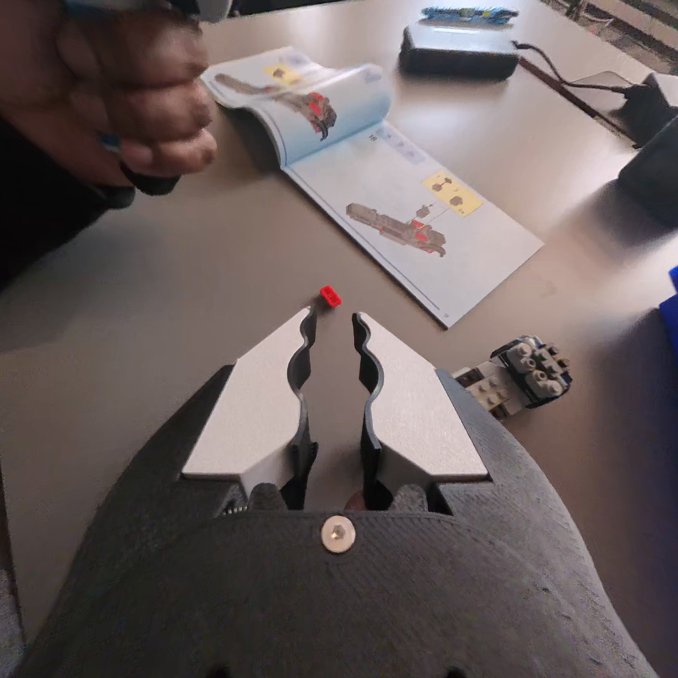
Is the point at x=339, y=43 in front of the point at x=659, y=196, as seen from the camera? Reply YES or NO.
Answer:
NO
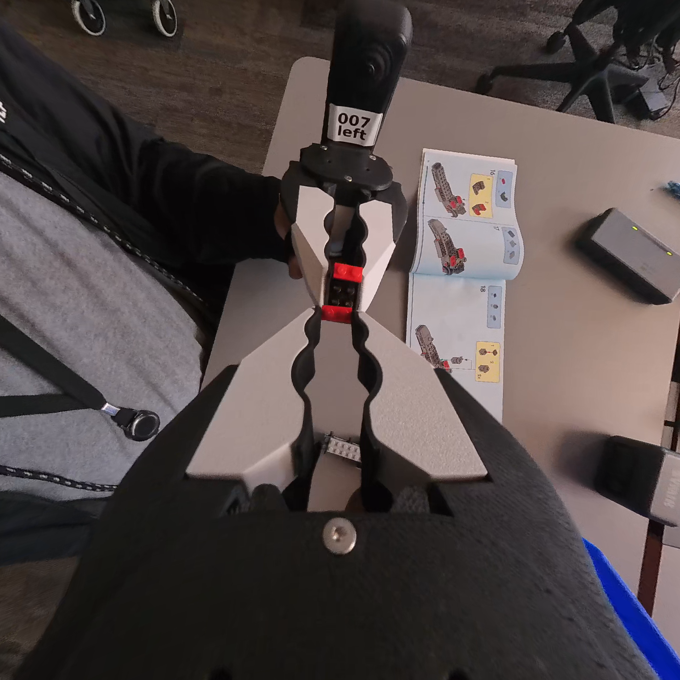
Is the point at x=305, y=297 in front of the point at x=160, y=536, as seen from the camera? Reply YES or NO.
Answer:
NO
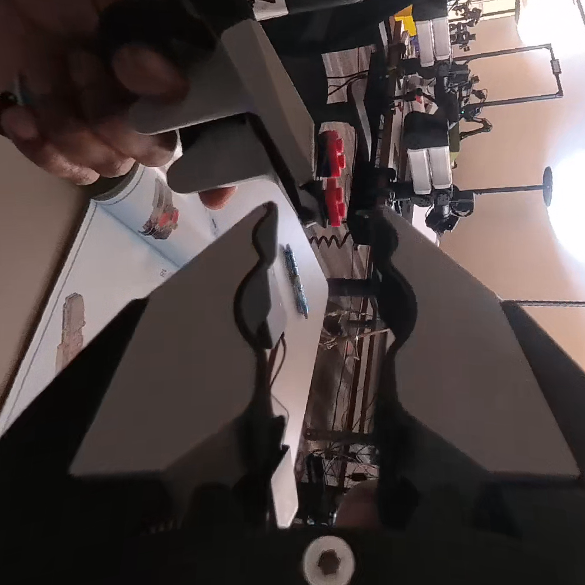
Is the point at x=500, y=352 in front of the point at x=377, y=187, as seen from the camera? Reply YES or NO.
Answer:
YES
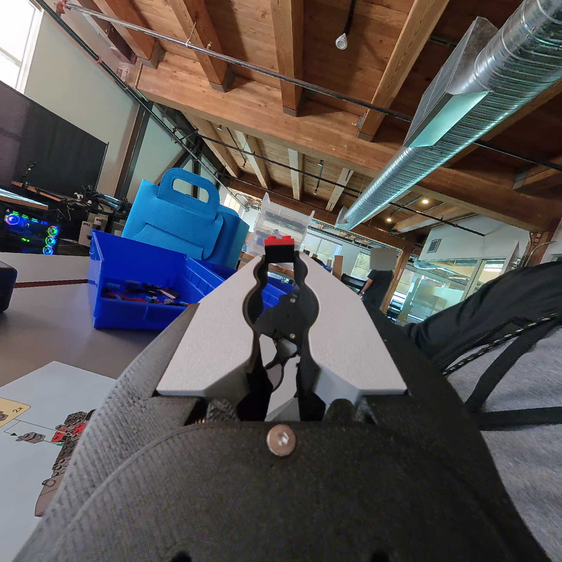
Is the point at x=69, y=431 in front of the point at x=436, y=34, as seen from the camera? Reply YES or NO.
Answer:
YES
